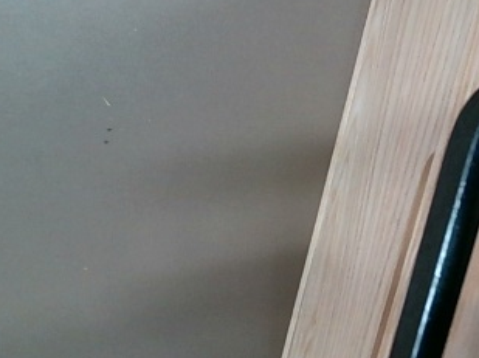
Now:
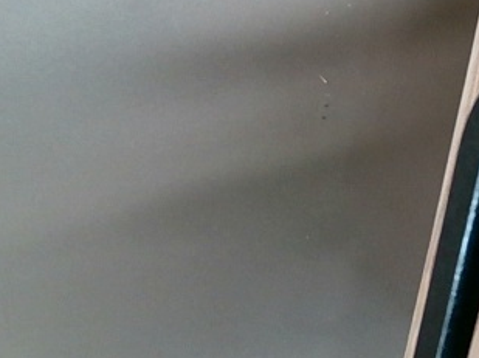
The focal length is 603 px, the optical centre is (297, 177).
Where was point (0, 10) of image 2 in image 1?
out of view
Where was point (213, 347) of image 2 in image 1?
out of view
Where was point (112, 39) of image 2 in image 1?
out of view
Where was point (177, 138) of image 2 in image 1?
out of view
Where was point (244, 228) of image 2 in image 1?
[13, 251]
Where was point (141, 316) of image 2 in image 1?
out of view
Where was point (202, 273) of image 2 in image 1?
out of view
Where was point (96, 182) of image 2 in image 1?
out of view
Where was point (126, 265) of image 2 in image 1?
out of view
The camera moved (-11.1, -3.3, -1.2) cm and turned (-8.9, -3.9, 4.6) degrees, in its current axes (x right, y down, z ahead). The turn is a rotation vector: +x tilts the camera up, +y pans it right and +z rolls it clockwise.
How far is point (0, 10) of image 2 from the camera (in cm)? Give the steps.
Same point in image 1: out of view, so can't triangulate
Estimated depth ≈ 32.1 cm
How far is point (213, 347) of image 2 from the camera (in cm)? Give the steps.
Same point in image 1: out of view, so can't triangulate
Estimated depth ≈ 42.0 cm
